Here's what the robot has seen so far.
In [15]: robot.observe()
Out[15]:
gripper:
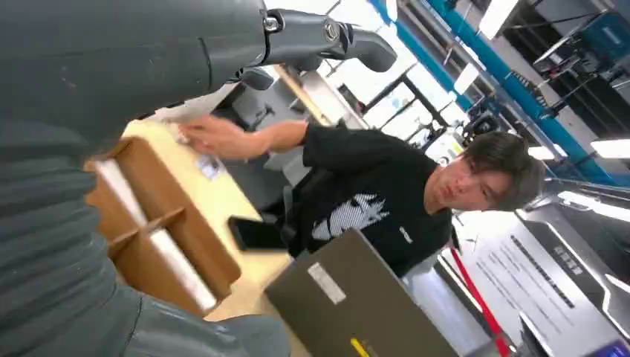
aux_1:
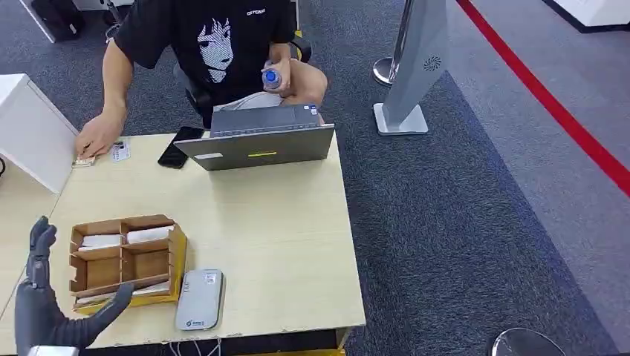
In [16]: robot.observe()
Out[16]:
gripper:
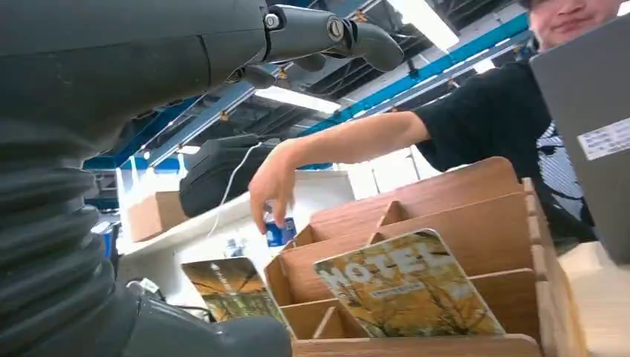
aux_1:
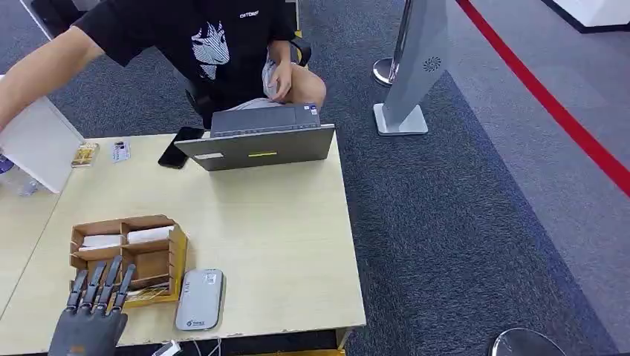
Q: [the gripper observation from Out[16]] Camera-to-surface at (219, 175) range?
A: 0.790 metres
